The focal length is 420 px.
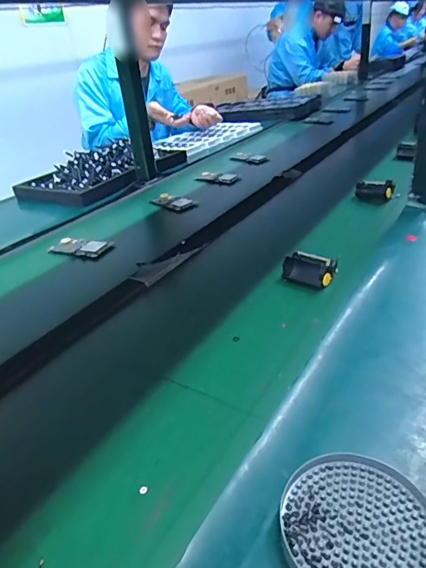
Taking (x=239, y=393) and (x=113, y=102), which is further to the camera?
(x=113, y=102)

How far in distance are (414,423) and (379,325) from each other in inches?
5.77

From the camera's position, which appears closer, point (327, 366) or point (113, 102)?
point (327, 366)

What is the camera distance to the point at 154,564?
0.32 metres

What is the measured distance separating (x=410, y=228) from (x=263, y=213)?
36.0cm

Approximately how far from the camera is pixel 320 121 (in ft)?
5.50

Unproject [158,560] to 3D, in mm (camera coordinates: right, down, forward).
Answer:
(-42, 214, 324)

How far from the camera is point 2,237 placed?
1146 millimetres

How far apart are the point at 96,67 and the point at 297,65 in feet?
5.17

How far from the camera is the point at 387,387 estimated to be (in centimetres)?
44.0

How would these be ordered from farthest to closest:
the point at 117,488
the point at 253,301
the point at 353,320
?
the point at 253,301
the point at 353,320
the point at 117,488

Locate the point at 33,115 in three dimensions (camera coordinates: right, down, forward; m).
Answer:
(-0.980, -0.920, 2.295)

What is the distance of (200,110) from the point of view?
148.1 centimetres

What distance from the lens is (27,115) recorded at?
2.29 meters

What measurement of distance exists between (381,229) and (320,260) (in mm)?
214

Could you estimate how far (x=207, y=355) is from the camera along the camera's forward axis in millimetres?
522

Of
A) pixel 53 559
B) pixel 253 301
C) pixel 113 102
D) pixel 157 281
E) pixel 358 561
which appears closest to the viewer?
pixel 358 561

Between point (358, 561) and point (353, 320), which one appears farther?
point (353, 320)

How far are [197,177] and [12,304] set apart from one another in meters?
0.67

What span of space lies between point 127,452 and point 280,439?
0.488 feet

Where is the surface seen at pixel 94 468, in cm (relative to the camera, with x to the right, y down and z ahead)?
(-11.3, 17.5, 39.9)

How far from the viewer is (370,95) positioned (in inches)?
80.75

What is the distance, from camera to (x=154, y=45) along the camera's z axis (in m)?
1.44
